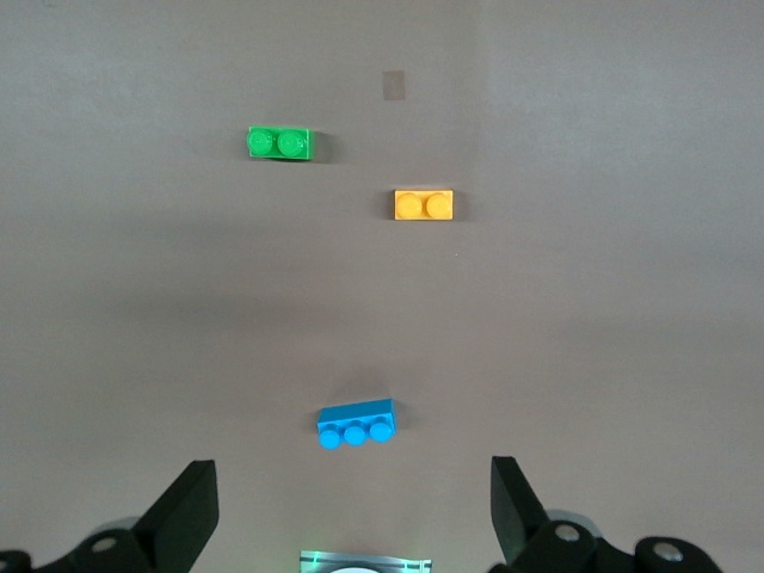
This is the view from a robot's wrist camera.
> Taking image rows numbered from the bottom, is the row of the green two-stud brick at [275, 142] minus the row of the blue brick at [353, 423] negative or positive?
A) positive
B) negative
A)
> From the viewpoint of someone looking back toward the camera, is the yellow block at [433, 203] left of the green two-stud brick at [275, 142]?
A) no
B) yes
B)
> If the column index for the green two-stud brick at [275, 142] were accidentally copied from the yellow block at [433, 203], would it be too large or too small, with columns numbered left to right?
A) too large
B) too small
A)
